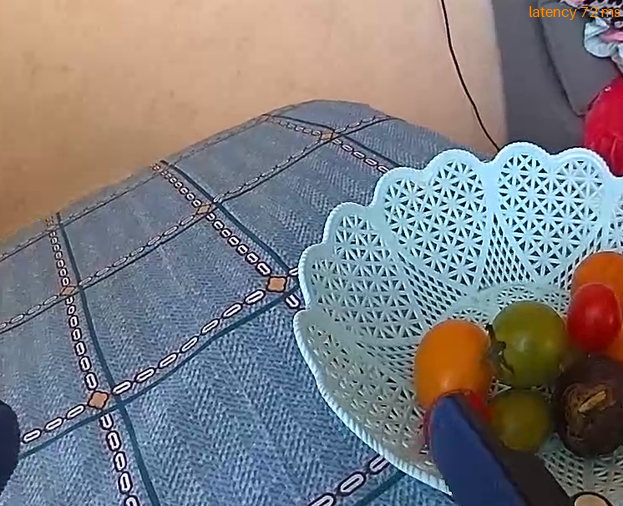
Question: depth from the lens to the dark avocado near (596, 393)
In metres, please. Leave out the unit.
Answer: 0.165

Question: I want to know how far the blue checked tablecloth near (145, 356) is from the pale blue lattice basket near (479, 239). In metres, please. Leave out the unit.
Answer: 0.208

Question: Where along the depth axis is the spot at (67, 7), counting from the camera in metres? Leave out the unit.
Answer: 0.866

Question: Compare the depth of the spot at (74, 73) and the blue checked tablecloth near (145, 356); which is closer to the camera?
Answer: blue checked tablecloth near (145, 356)

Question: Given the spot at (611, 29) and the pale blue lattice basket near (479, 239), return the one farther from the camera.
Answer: spot at (611, 29)

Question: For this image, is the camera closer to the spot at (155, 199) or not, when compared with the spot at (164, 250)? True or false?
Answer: False.

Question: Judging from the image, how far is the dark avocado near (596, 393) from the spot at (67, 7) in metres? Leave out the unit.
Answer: 1.067

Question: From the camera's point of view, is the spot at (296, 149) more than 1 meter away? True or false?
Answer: False.

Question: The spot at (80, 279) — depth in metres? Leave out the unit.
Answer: 0.375

